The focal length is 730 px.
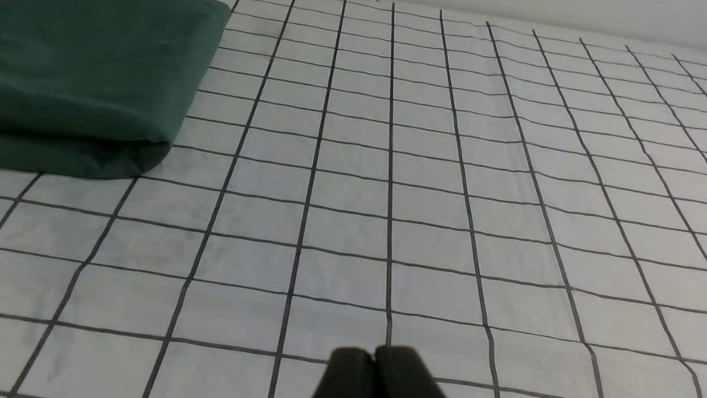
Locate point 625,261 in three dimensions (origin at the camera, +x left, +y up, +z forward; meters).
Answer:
(-0.155, -0.035, 0.416)

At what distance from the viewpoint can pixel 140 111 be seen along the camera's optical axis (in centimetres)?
38.9

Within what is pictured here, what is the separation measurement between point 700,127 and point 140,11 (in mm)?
445

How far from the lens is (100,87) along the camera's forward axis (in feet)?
1.386

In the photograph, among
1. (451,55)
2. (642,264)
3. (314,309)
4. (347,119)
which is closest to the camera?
(314,309)

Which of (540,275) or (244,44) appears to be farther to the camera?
(244,44)

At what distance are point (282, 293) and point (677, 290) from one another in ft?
0.719

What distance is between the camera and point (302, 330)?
12.78 inches

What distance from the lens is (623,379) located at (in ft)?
1.095

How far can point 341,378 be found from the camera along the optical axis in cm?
10.1

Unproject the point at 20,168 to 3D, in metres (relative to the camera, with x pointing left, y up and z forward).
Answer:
(0.176, 0.016, 0.386)

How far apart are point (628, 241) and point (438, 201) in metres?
0.115

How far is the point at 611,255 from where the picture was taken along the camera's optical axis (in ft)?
1.372

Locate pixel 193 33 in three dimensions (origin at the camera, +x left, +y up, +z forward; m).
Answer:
(0.110, 0.113, 0.500)

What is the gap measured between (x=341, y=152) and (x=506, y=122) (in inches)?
5.82

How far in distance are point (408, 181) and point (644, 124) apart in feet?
0.794

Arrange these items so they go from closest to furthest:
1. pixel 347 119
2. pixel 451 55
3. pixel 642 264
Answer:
1. pixel 642 264
2. pixel 347 119
3. pixel 451 55

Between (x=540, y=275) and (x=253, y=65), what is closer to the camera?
(x=540, y=275)

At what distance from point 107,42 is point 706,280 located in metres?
0.397

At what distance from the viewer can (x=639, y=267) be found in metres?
0.413

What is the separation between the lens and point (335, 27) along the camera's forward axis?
63.8cm

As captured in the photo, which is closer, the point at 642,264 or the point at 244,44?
the point at 642,264

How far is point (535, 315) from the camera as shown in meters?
0.361
